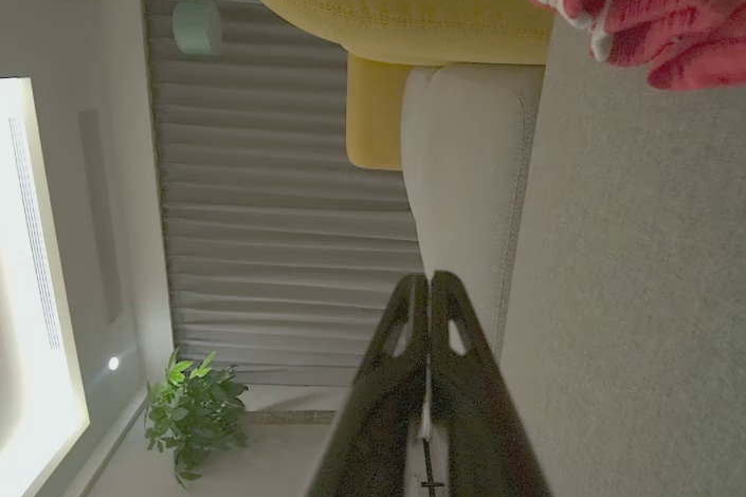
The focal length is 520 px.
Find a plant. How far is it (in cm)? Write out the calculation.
Location: (195, 408)
Edges: (148, 441), (234, 380)
Size in the image = √((234 − 148)² + (441 − 380)²) = 105 px
Actual size ≈ 70.6 cm
Depth = focal length × actual size ÷ size in the image = 520 × 70.6 ÷ 105 = 349.6 cm
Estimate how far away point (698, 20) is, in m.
0.140
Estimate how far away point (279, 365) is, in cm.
445.4
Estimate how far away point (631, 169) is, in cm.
24.0
